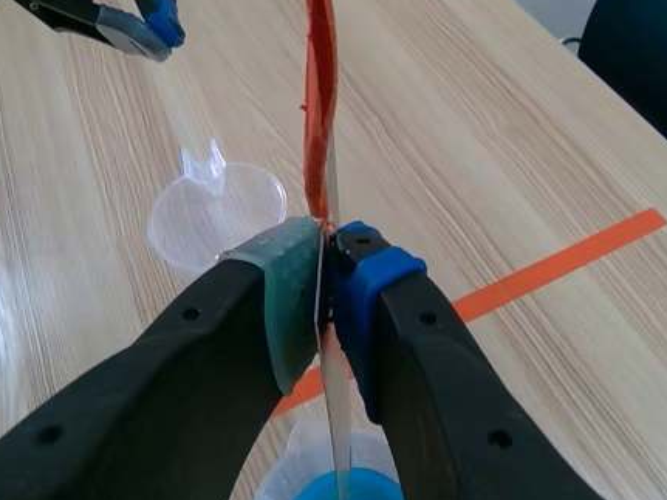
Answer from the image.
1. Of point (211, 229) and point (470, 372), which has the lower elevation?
point (211, 229)
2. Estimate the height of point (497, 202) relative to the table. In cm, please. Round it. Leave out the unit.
0
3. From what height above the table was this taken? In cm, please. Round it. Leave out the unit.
41
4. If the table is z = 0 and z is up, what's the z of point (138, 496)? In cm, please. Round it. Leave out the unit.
34
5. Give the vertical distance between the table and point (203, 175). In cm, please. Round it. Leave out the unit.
8
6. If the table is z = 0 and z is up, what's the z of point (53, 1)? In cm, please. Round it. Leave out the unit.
25
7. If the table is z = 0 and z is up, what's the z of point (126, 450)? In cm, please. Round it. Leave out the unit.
34
